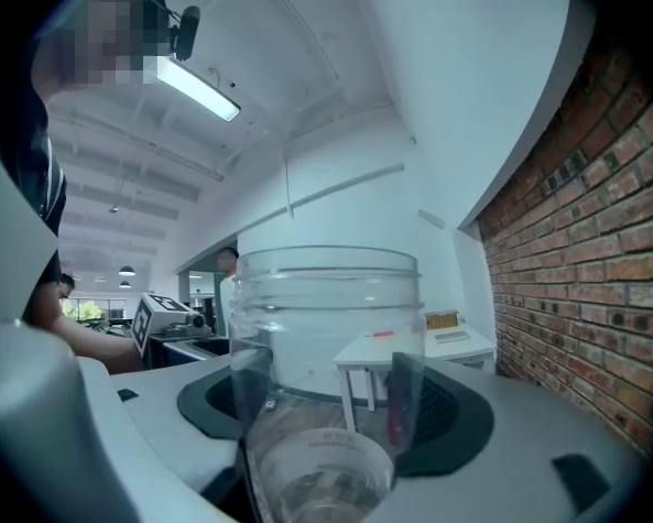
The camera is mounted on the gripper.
What depth does the camera see point column 226, row 244 at? Use a full sentence. Answer: The camera is separated from point column 226, row 244 by 2.56 m.
What distance is point column 251, row 222 from the camera at? Use a full sentence. Answer: In this image, the depth of point column 251, row 222 is roughly 2.08 m.
How far apart, point to point, are point column 226, row 244 and point column 251, row 222? Use a full sentence. Answer: From point column 226, row 244 to point column 251, row 222 it is 0.88 m.
Find which of point column 431, row 264 and point column 433, row 130 lies farther from the camera. Use a full sentence. Answer: Seen from the camera, of point column 431, row 264 and point column 433, row 130 the further one is point column 431, row 264.
Depth check: which is nearer the camera, point column 241, row 148 or point column 184, row 178? Use a full sentence. Answer: Of point column 241, row 148 and point column 184, row 178, the one in front from the camera's view is point column 241, row 148.
Estimate the distance that separates point column 184, row 178 and point column 241, row 148. Use a full sentence. Answer: The distance separating point column 184, row 178 and point column 241, row 148 is roughly 1.90 m.
